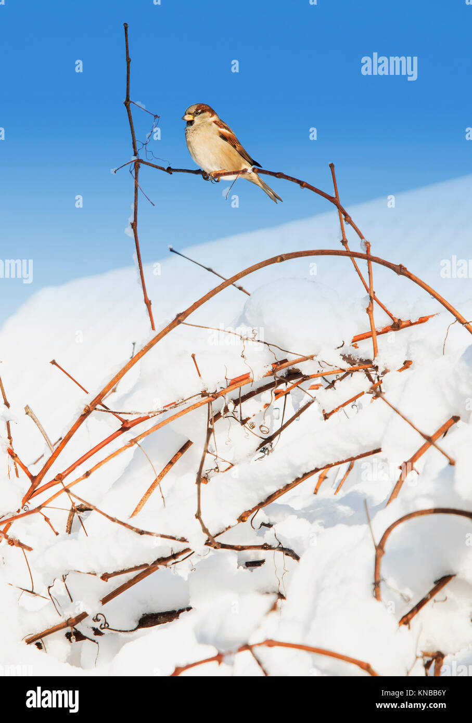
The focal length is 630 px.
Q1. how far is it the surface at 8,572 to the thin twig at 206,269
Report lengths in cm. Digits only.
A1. 37.4

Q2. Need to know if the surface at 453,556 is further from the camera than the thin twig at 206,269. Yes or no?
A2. No.

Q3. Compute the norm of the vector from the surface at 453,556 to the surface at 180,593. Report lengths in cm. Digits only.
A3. 26.7

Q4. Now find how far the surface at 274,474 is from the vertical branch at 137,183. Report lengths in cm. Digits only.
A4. 34.0

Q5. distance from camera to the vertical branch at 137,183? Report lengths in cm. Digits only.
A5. 67.2

